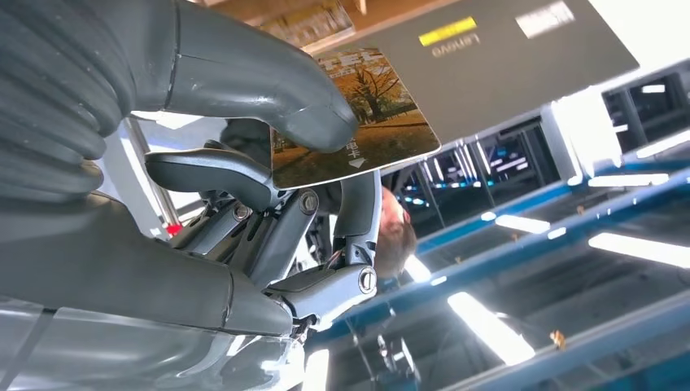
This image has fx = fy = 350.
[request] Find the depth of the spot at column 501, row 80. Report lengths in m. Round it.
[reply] Approx. 0.40m.
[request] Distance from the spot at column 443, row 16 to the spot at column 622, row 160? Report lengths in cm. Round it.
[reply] Approx. 577cm.
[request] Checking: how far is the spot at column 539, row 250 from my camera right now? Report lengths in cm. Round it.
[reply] Approx. 375cm.
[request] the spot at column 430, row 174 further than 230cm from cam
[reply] Yep.
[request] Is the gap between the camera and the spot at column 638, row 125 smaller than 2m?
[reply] Nope.
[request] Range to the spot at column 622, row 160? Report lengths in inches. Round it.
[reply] Approx. 189in.
